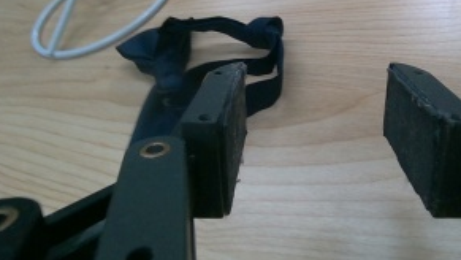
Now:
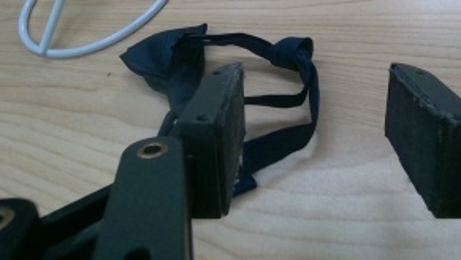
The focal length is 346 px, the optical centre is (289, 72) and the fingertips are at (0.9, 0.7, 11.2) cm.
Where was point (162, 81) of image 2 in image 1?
[149, 62]
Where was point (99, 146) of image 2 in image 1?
[94, 125]
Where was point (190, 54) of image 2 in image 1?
[176, 38]
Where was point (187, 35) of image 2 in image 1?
[172, 19]
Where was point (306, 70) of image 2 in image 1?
[273, 40]
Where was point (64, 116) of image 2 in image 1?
[65, 104]
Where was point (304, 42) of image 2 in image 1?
[273, 20]
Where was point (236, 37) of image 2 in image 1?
[214, 20]
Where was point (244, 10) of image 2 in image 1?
[227, 7]
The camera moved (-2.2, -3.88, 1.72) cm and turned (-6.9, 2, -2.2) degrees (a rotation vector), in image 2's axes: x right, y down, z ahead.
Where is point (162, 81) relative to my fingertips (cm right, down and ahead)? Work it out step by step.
Same point in image 1: (149, 62)
Lens distortion: small
With the camera's turn undone = (149, 62) rotated by (6.9, -2, 2.2) degrees = (134, 14)
Shift in y = 14 − 81 = -67 px
Pixels from centre = 14 − 72 = -58 px
Depth = (focal length × move down − pixels from centre × move ahead) / shift = (346 × (-3.88) − (-58) × 1.72) / (-67) = (-1342.48 − (-99.76)) / (-67) = -1242.72 / (-67) = 18.5 cm
Right of the camera = (x − centre x) × depth / focal length = (162 − 289) × 18.5 / 346 = -6.8 cm
Down from the camera = (y − centre y) × depth / focal length = (81 − 72) × 18.5 / 346 = 0.5 cm
From the fingertips = (right, down, depth) − fingertips = (-6.8, 0.5, 18.5) − (0.9, 0.7, 11.2) = (-7.7, -0.2, 7.3) cm
If I closed now, would that point be between the fingertips? no
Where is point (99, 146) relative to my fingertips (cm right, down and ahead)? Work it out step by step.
Same point in image 1: (94, 125)
Lens distortion: small
With the camera's turn undone = (94, 125) rotated by (6.9, -2, 2.2) degrees = (79, 76)
Shift in y = 76 − 146 = -70 px
Pixels from centre = 76 − 72 = 4 px
Depth = (focal length × move down − pixels from centre × move ahead) / shift = (346 × (-3.88) − 4 × 1.72) / (-70) = (-1342.48 − 6.88) / (-70) = -1349.36 / (-70) = 19.3 cm
Right of the camera = (x − centre x) × depth / focal length = (99 − 289) × 19.3 / 346 = -10.6 cm
Down from the camera = (y − centre y) × depth / focal length = (146 − 72) × 19.3 / 346 = 4.1 cm
From the fingertips = (right, down, depth) − fingertips = (-10.6, 4.1, 19.3) − (0.9, 0.7, 11.2) = (-11.5, 3.4, 8.1) cm
If I closed now, would that point be between the fingertips? no
